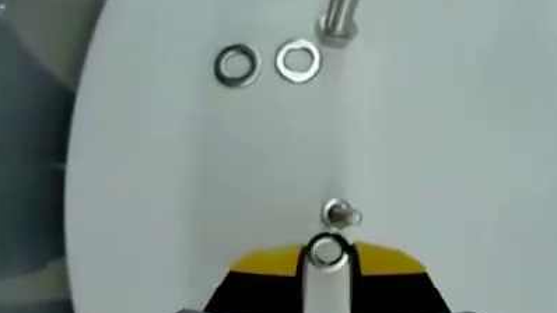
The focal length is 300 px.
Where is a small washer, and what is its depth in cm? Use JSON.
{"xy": [300, 45], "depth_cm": 22.5}
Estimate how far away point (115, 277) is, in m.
0.16
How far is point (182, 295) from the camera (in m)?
0.16
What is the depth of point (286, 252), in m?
0.09
